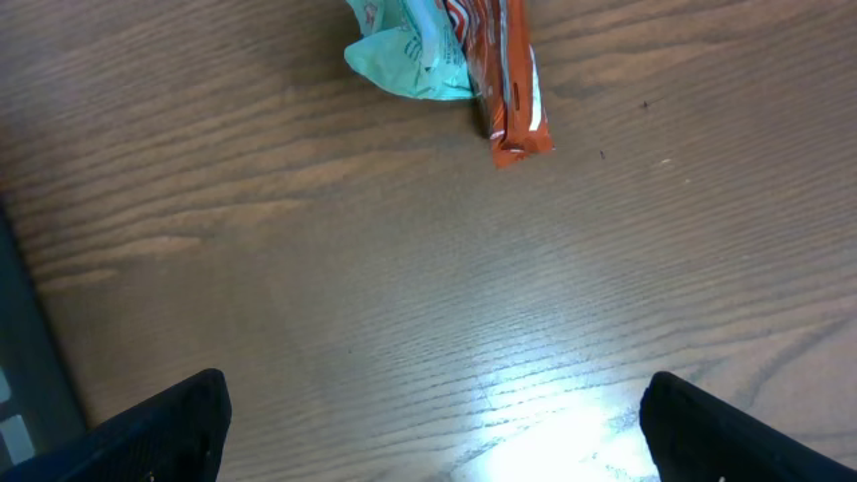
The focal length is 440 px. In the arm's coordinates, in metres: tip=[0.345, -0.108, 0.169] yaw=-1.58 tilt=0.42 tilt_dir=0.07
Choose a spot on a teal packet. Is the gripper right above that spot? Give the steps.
Teal packet: at (406, 55)
Where the gripper would land: (439, 285)
Gap right in the image ≈ -0.018 m
Gap up in the image ≈ 0.125 m
Image right, in the arm's axes = (cos(yaw), sin(yaw)) = (cos(-1.58), sin(-1.58)) = (-0.009, -1.000)
Image up, in the arm's axes = (-sin(yaw), cos(yaw)) = (1.000, -0.009)
Move = gap right · image right + gap up · image up = -0.018 · (-0.009, -1.000) + 0.125 · (1.000, -0.009) = (0.125, 0.017) m
Target = tip + move = (0.345, -0.108) + (0.125, 0.017) = (0.470, -0.091) m
Distance to move = √(0.125² + 0.017²) = 0.126 m
Lined up (within 0.02 m)? 0.126 ≥ 0.02, so no
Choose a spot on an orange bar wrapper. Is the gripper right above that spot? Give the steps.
Orange bar wrapper: at (518, 142)
Where the gripper would land: (439, 285)
Gap right in the image ≈ 0.043 m
Gap up in the image ≈ 0.083 m
Image right, in the arm's axes = (cos(yaw), sin(yaw)) = (cos(-1.58), sin(-1.58)) = (-0.009, -1.000)
Image up, in the arm's axes = (-sin(yaw), cos(yaw)) = (1.000, -0.009)
Move = gap right · image right + gap up · image up = 0.043 · (-0.009, -1.000) + 0.083 · (1.000, -0.009) = (0.083, -0.044) m
Target = tip + move = (0.345, -0.108) + (0.083, -0.044) = (0.428, -0.152) m
Distance to move = √(0.083² + (-0.044)²) = 0.094 m
Lined up (within 0.02 m)? 0.094 ≥ 0.02, so no
